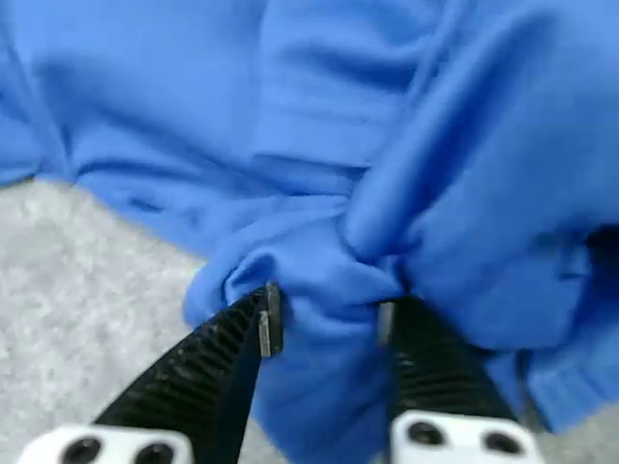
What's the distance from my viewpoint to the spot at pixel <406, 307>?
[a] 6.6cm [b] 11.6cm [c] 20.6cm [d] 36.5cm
[b]
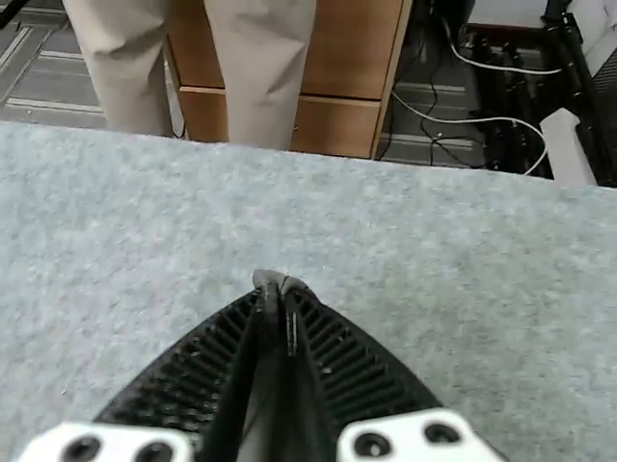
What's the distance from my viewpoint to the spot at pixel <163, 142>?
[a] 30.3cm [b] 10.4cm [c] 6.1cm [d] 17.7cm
[a]
